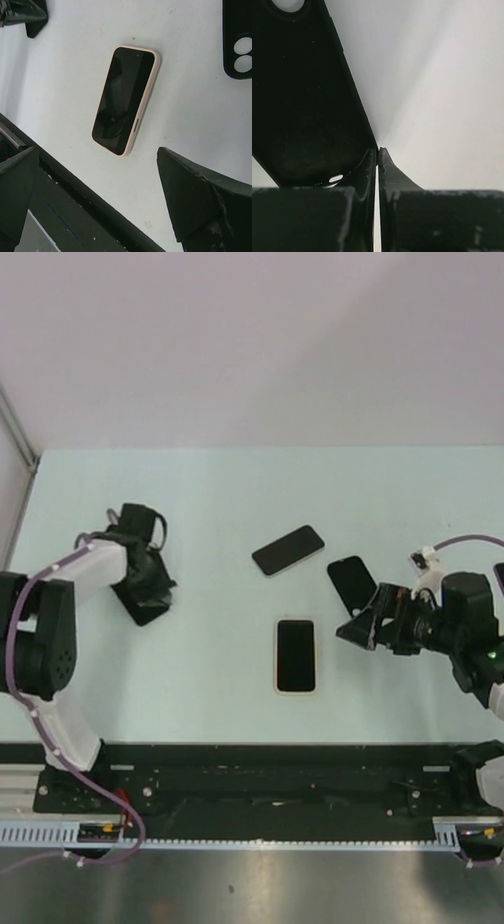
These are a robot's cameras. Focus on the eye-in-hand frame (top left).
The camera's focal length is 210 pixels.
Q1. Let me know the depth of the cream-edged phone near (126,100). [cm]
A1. 28.4 centimetres

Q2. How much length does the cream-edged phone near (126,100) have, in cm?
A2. 14.8 centimetres

